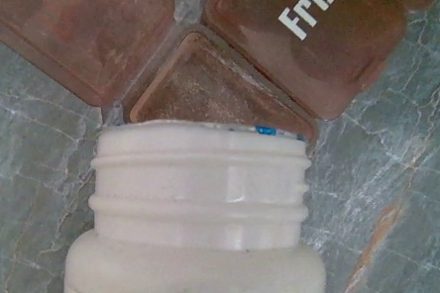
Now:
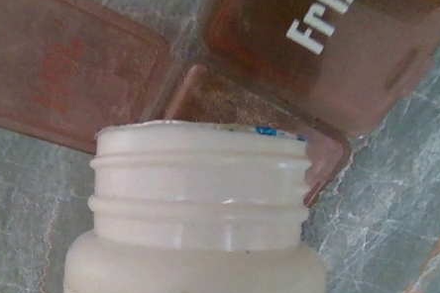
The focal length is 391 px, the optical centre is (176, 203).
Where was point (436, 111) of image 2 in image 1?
[365, 135]
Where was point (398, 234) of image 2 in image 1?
[331, 244]
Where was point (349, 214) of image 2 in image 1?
hidden
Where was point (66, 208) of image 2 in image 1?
[7, 188]
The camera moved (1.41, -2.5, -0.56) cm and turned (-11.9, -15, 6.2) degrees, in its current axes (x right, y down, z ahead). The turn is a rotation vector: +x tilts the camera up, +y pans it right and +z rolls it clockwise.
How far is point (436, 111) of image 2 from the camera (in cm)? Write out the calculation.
In image 1: (365, 135)
Lens distortion: small
Without the rotation = (365, 135) rotated by (11.9, 15, -6.2) degrees = (519, -9)
Disparity in y = -9 - 111 = -120 px
Pixels from centre = -9 - 203 = -212 px
Depth = (focal length · move down - pixels from centre · move ahead) / disparity = (391 · (-2.5) - (-212) · (-0.56)) / (-120) = (-977.5 - 118.72) / (-120) = -1096.22 / (-120) = 9.1 cm
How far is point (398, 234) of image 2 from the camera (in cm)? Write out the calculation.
In image 1: (331, 244)
Lens distortion: small
Without the rotation = (331, 244) rotated by (11.9, 15, -6.2) degrees = (467, 136)
Disparity in y = 136 - 234 = -98 px
Pixels from centre = 136 - 203 = -67 px
Depth = (focal length · move down - pixels from centre · move ahead) / disparity = (391 · (-2.5) - (-67) · (-0.56)) / (-98) = (-977.5 - 37.52) / (-98) = -1015.02 / (-98) = 10.4 cm
